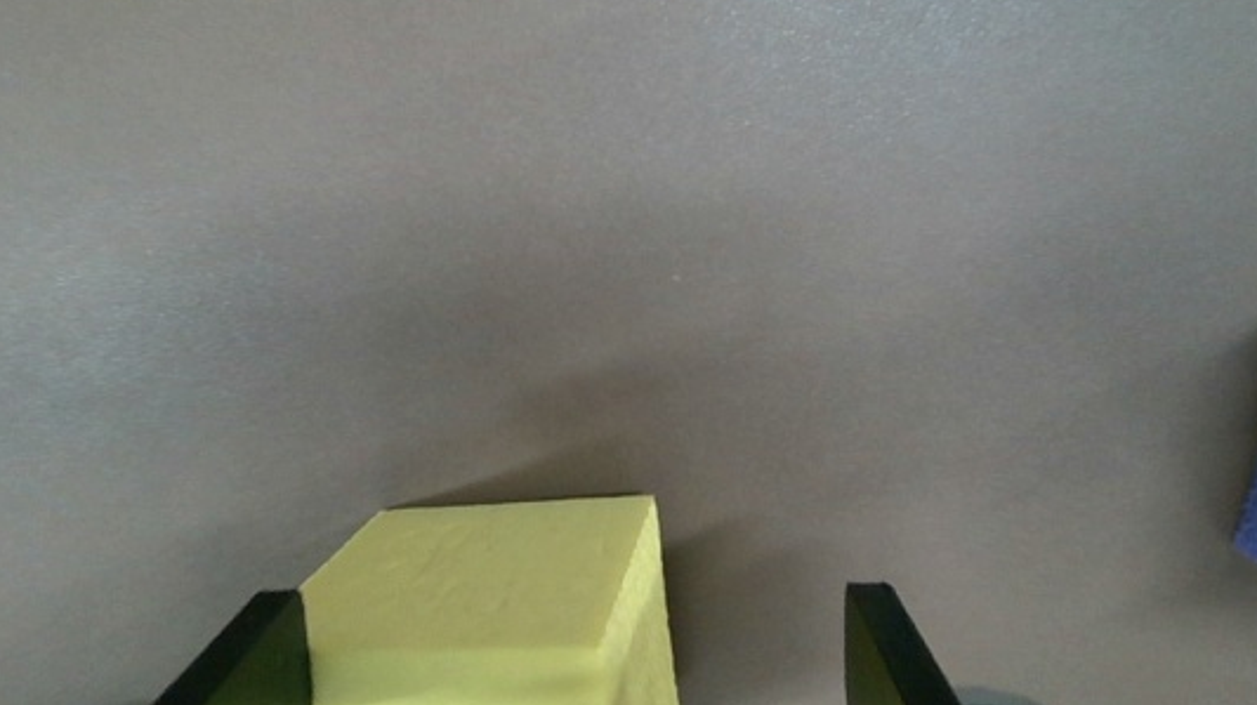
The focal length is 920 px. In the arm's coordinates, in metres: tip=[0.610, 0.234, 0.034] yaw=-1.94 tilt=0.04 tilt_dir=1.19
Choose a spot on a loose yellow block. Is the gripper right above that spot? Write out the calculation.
Loose yellow block: pixel (489, 668)
Spot straight below the gripper: (577, 602)
Offset right in the picture ≈ -0.011 m
Offset up in the picture ≈ 0.002 m
Picture right, in the arm's axes = (cos(yaw), sin(yaw)) = (cos(-1.94), sin(-1.94)) = (-0.361, -0.933)
Picture up, in the arm's axes = (-sin(yaw), cos(yaw)) = (0.933, -0.361)
Move = offset right × picture right + offset up × picture up = -0.011 × (-0.361, -0.933) + 0.002 × (0.933, -0.361) = (0.006, 0.010) m
Target = tip + move = (0.610, 0.234) + (0.006, 0.010) = (0.616, 0.244) m
Distance to move = √(0.006² + 0.010²) = 0.012 m
Lined up (within 0.02 m)? 0.012 < 0.02, so yes
